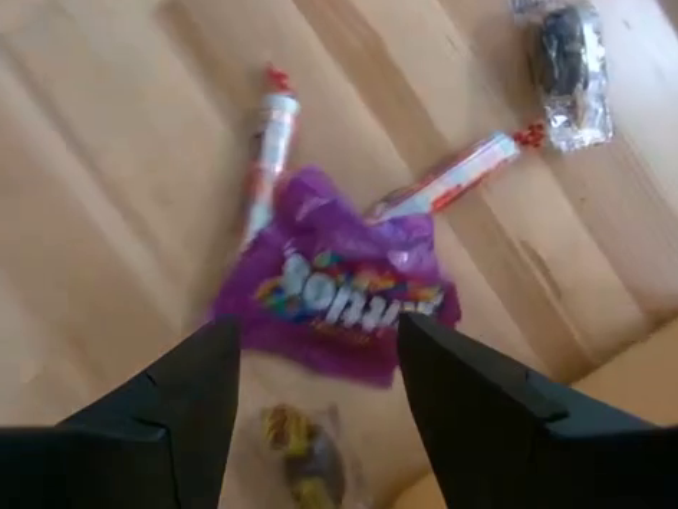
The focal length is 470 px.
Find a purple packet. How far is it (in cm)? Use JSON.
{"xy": [344, 292], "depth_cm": 14.0}
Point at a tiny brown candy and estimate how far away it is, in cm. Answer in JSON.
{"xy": [299, 440], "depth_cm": 15.9}
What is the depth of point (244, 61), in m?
0.158
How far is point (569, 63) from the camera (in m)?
0.160
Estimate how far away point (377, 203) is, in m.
0.165
